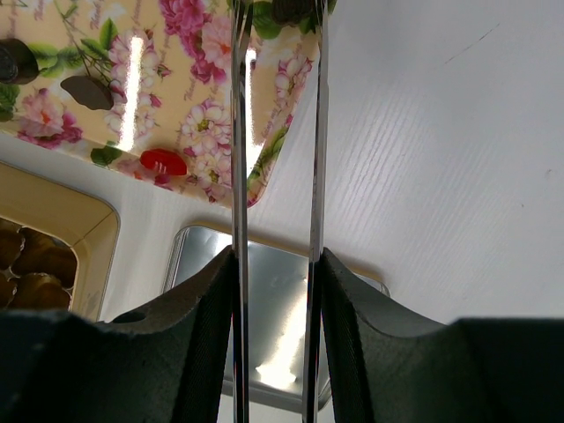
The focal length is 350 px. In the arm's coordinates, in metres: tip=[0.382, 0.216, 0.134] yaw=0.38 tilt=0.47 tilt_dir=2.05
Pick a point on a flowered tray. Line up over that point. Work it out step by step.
Flowered tray: at (161, 53)
Where the gripper would land: (287, 174)
Offset right in the picture ≈ -0.081 m
Offset up in the picture ≈ 0.081 m
Picture right, in the arm's axes = (cos(yaw), sin(yaw)) = (cos(0.38), sin(0.38)) = (0.929, 0.371)
Picture up, in the arm's axes = (-sin(yaw), cos(yaw)) = (-0.371, 0.929)
Move = offset right × picture right + offset up × picture up = -0.081 × (0.929, 0.371) + 0.081 × (-0.371, 0.929) = (-0.105, 0.045) m
Target = tip + move = (0.382, 0.216) + (-0.105, 0.045) = (0.277, 0.261) m
Length of the move = √((-0.105)² + 0.045²) = 0.114 m
Lined up before the move (within 0.02 m)? 0.114 ≥ 0.02, so no
